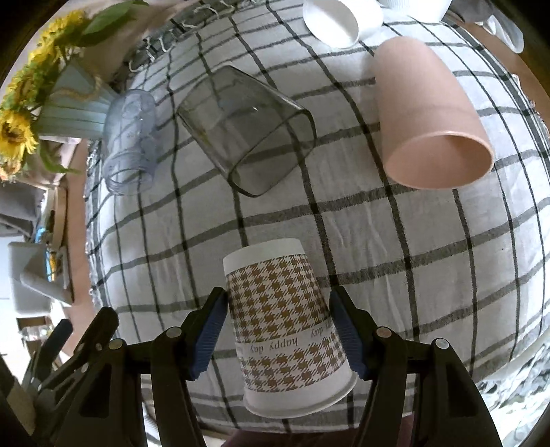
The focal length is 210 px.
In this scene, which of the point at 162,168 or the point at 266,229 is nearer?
the point at 266,229

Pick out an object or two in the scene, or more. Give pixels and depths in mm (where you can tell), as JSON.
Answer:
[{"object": "smoky grey cup", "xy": [248, 130], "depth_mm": 108}, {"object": "white cup", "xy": [340, 20]}, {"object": "houndstooth paper cup", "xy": [280, 309], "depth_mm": 96}, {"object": "checked cloth", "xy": [429, 275], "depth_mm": 122}, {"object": "pink cup", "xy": [429, 127], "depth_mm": 69}, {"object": "clear bluish cup", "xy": [132, 137]}]

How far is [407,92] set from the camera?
0.260 ft

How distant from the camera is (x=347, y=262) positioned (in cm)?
14.1

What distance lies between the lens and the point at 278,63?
0.167 meters

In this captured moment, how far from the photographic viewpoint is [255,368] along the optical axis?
0.091 metres

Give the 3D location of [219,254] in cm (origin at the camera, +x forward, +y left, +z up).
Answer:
(17.1, 4.8, -1.5)

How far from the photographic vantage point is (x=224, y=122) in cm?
11.4

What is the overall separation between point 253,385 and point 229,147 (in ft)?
0.426

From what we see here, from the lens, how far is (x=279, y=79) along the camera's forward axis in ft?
0.542

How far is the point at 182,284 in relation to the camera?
18.1 cm

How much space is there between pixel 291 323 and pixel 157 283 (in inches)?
6.50

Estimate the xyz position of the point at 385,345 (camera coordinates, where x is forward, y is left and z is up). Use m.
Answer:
(0.063, -0.039, -0.040)

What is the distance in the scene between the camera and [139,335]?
0.201m

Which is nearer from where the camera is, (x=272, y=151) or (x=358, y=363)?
(x=358, y=363)

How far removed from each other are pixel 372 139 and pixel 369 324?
132 millimetres

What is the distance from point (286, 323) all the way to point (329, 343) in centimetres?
2.6

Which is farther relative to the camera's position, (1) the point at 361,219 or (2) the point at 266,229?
(2) the point at 266,229
